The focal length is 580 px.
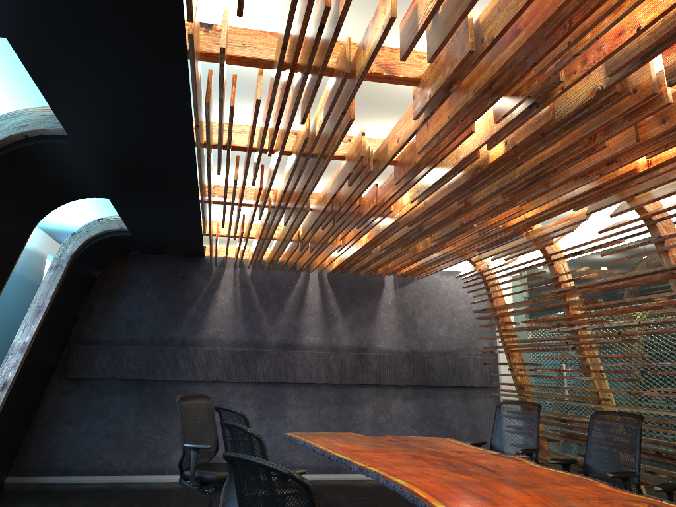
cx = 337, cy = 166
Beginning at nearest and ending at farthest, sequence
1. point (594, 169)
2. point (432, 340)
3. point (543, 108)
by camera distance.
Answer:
point (543, 108), point (594, 169), point (432, 340)

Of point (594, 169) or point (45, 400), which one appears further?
point (45, 400)

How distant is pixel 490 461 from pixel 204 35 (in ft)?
13.6

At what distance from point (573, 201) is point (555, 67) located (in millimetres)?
2451

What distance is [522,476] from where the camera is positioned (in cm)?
420

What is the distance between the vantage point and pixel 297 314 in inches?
351

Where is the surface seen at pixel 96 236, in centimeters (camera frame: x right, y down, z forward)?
(-300, 87, 721)

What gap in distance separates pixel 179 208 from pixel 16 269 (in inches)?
168

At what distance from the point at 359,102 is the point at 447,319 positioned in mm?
5777

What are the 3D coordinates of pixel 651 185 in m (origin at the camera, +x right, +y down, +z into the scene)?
(2.41, 0.14, 4.46)

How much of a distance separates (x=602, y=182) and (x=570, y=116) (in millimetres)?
1342

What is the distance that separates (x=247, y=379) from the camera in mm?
8454

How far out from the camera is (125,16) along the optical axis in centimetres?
266

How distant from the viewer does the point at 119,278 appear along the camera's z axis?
856 centimetres

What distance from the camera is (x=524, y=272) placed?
9.30 m

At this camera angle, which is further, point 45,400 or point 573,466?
point 45,400

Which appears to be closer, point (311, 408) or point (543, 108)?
point (543, 108)

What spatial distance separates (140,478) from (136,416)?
0.79 metres

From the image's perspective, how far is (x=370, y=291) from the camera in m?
9.26

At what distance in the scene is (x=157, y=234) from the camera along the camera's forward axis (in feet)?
23.5

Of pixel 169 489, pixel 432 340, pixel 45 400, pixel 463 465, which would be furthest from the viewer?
pixel 432 340

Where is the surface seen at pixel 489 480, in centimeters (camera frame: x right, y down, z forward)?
(105, 218, 402)

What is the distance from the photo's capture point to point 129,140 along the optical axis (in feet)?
13.6
